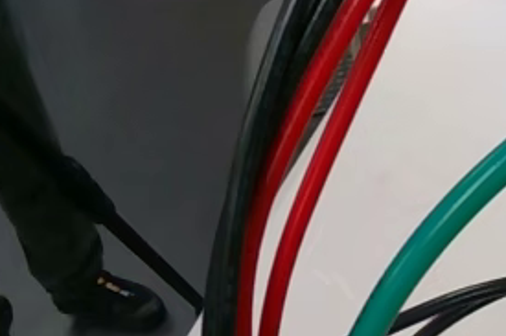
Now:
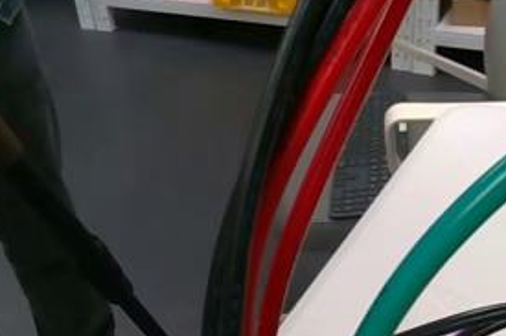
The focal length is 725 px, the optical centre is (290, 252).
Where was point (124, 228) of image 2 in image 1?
[97, 154]
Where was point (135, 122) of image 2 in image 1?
[94, 45]
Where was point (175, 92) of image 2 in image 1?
[131, 10]
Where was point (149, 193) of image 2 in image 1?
[118, 116]
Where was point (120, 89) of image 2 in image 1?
[74, 12]
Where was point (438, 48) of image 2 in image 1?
out of view
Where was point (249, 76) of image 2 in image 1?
out of view
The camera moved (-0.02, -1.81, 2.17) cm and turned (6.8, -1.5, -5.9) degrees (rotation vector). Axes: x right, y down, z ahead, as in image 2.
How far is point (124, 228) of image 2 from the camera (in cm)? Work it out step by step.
Same point in image 1: (97, 154)
Lens distortion: small
Corrected for the turn = (97, 154) rotated by (-6.8, 1.5, 5.9) degrees = (126, 223)
Parallax in y = 223 − 228 = -5 px, too small to triangulate
Depth ≈ 191.7 cm
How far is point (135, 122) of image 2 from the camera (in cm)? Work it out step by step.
Same point in image 1: (94, 45)
Lens distortion: small
Corrected for the turn = (94, 45) rotated by (-6.8, 1.5, 5.9) degrees = (136, 119)
Parallax in y = 119 − 122 = -3 px, too small to triangulate
Depth ≈ 243.0 cm
